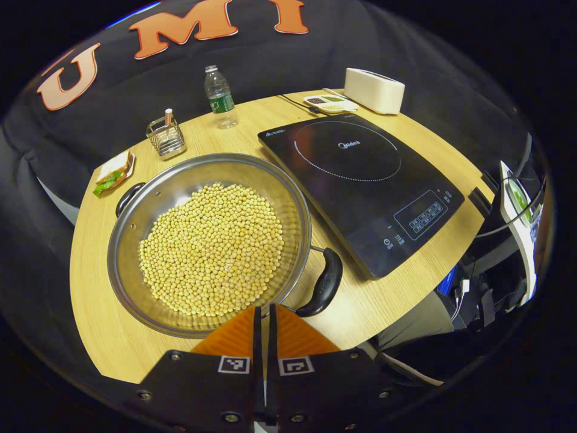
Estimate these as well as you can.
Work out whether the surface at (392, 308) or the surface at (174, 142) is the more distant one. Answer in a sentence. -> The surface at (174, 142) is further.
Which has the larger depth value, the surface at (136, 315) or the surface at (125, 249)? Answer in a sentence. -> That would be the surface at (125, 249).
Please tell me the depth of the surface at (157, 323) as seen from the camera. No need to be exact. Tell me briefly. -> About 5 inches from the camera.
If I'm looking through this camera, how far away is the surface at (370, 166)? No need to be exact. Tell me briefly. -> 11 inches from the camera.
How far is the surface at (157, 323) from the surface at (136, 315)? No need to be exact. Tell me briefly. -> About 1 inch apart.
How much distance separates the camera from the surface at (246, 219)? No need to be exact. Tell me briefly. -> Close to 10 inches.
